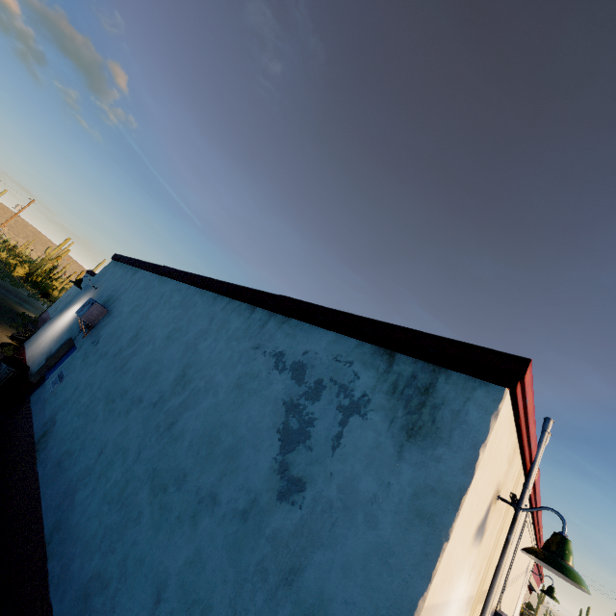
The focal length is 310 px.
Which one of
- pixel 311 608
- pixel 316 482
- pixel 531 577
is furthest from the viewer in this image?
pixel 531 577

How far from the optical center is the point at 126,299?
26.9 feet

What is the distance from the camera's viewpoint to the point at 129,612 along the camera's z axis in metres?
2.80

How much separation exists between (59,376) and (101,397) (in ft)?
8.46

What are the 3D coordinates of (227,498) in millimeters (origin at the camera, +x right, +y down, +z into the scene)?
(-790, 1870, 3029)

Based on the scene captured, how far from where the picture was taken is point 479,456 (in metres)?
2.23

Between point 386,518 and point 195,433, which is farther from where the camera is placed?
point 195,433

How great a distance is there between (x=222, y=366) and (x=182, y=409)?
30.5 inches

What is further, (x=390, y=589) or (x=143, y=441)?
(x=143, y=441)

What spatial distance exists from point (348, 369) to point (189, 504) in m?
2.18

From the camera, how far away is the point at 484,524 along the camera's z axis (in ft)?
9.09

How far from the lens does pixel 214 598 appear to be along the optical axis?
2.52 metres

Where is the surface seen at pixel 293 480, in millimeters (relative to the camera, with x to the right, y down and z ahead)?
(-136, 1575, 2809)

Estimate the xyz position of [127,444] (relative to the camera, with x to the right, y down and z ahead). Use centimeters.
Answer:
(-254, 192, 434)

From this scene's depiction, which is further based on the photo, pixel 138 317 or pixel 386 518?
pixel 138 317

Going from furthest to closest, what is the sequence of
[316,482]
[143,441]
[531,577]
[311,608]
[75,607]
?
[531,577] > [143,441] > [75,607] > [316,482] > [311,608]

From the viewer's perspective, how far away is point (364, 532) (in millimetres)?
2287

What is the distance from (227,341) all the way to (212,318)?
0.86 meters

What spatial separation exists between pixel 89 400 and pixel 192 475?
3.57m

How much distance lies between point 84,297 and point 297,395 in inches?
410

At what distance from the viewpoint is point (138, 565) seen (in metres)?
3.05

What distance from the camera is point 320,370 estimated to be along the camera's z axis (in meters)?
3.45

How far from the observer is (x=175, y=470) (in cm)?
359
